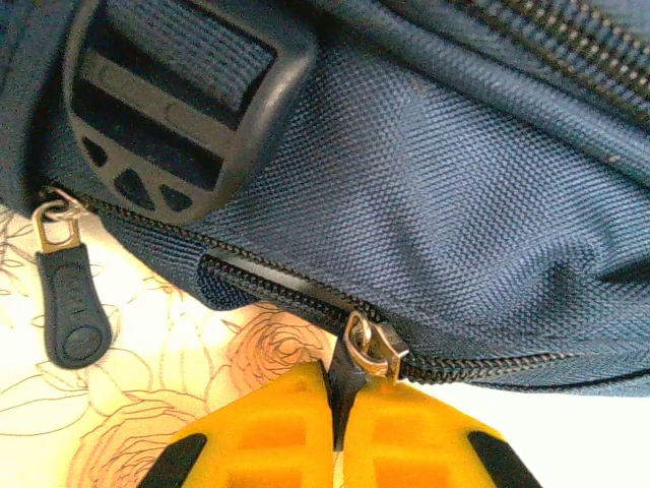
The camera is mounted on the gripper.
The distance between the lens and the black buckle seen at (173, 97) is 2.1 inches.
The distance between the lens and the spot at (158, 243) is 3.0 inches.
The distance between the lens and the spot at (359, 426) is 2.6 inches.
